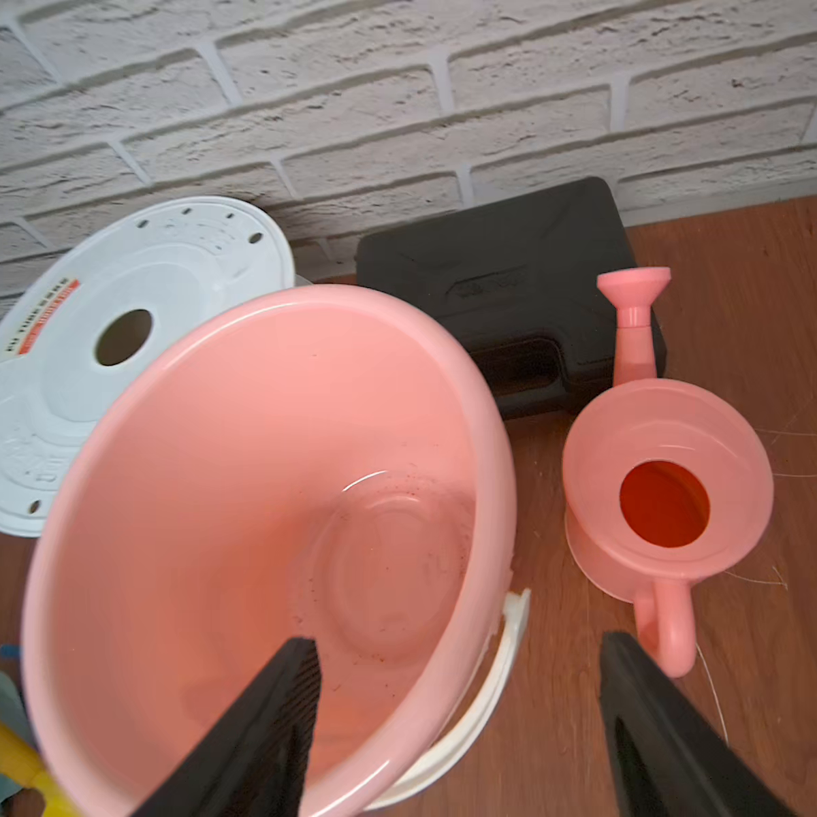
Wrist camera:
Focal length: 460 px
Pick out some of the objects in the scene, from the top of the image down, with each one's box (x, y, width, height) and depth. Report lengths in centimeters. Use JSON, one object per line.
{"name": "black plastic case", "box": [356, 178, 280, 240], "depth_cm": 36.6}
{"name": "pink watering can", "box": [563, 268, 210, 409], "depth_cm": 22.5}
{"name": "pink plastic basin", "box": [23, 286, 492, 531], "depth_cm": 30.3}

